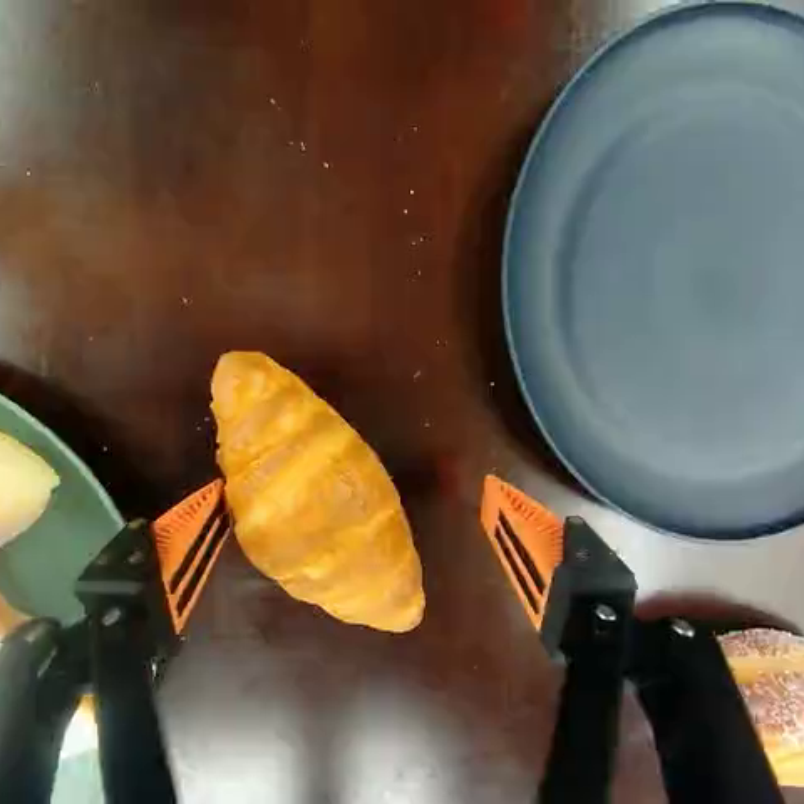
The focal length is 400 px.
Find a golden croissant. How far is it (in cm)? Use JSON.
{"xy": [312, 494], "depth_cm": 14.9}
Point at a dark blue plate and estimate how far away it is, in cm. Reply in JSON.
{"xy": [692, 243], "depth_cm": 19.3}
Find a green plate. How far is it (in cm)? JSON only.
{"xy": [36, 568], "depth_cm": 17.9}
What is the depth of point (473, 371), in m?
0.194
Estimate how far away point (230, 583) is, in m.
0.194
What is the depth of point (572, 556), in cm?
12.2
